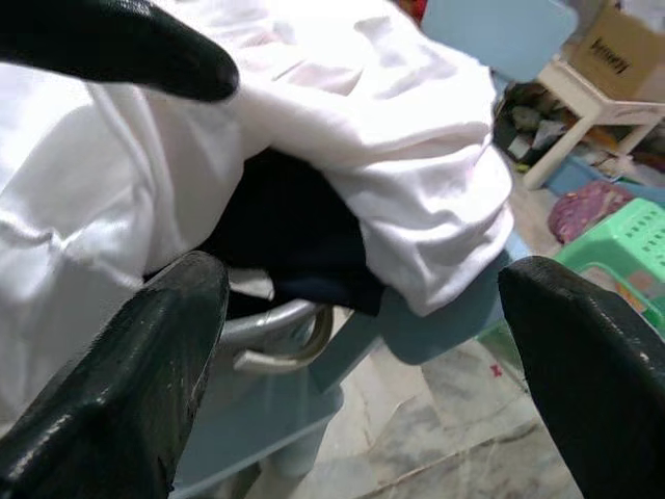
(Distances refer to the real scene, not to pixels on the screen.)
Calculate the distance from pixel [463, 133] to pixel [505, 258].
98 mm
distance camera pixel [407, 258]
283 mm
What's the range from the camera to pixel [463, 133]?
306 mm
